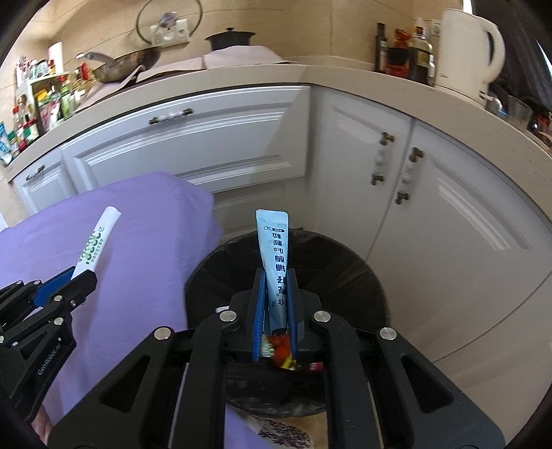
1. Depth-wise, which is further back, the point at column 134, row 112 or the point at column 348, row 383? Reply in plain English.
Comparing the point at column 348, row 383 and the point at column 134, row 112, the more distant object is the point at column 134, row 112.
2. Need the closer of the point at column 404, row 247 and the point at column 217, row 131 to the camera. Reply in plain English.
Comparing how far the point at column 404, row 247 and the point at column 217, row 131 are from the camera, the nearer is the point at column 404, row 247.
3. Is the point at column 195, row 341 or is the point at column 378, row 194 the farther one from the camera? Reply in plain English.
Of the point at column 195, row 341 and the point at column 378, row 194, the one with the larger depth is the point at column 378, row 194.
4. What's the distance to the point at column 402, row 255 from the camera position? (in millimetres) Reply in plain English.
The point at column 402, row 255 appears at a camera distance of 399 mm.
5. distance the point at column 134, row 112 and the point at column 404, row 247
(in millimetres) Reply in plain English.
Straight-line distance, the point at column 134, row 112 to the point at column 404, row 247: 732 mm.
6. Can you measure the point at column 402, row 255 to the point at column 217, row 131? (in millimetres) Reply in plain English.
A straight line from the point at column 402, row 255 to the point at column 217, row 131 would be 554 mm long.
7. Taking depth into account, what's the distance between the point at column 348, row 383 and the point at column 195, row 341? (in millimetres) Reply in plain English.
The distance of the point at column 348, row 383 from the point at column 195, row 341 is about 51 mm.
